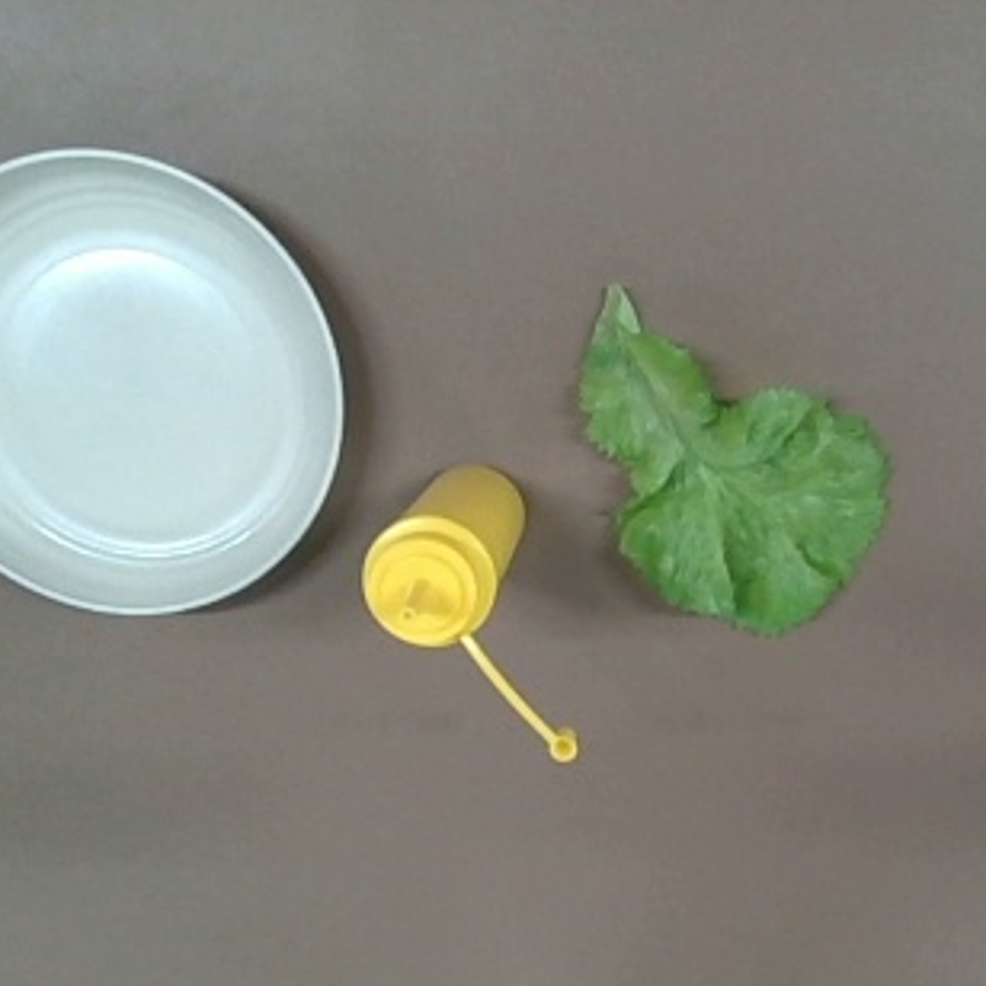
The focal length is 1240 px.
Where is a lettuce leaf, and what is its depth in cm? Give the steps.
Position in the image: (757, 510)
Edge pixels: (584, 412), (857, 561)
Span in pixels = sqrt((857 - 584)^2 + (561 - 412)^2) = 311 px
Real span ≈ 14.3 cm
Distance from the camera = focal length * real span / span in pixels = 1240 * 14.3 / 311 = 57.0 cm
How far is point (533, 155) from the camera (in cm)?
52.8
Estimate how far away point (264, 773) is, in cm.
60.9
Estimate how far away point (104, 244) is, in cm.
52.8
